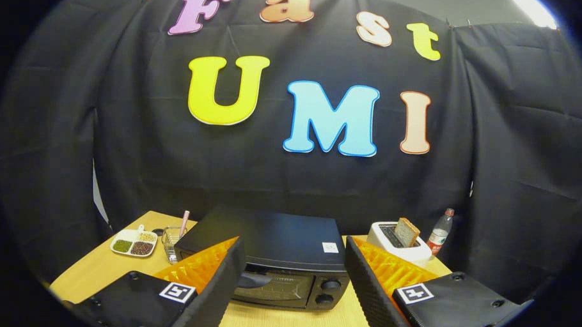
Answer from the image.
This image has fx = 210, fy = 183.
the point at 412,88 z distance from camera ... 771 mm
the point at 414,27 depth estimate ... 696 mm
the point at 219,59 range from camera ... 730 mm
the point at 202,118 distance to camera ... 762 mm
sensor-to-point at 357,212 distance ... 846 mm
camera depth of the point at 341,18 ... 713 mm
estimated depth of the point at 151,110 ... 737 mm
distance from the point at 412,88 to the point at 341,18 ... 518 mm
